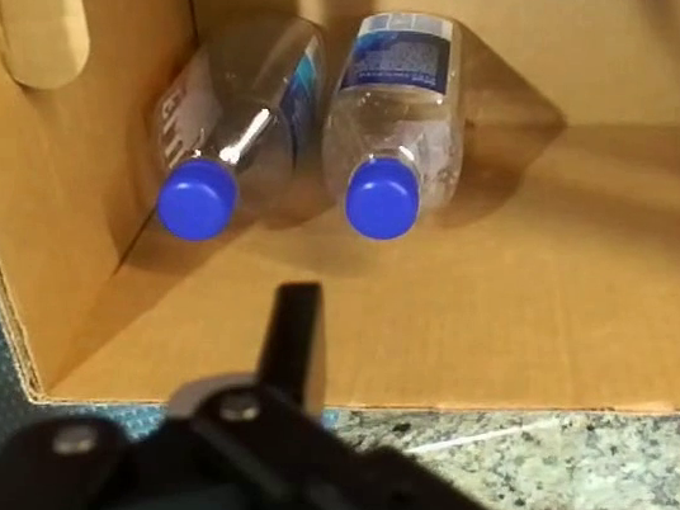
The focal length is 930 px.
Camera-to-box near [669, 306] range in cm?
37 cm
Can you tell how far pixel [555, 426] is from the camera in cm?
52 cm
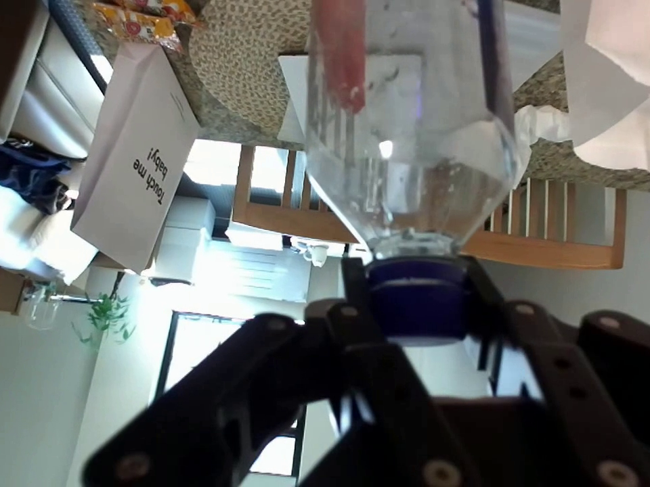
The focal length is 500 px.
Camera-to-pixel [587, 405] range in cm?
9 cm
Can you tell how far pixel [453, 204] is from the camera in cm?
15 cm
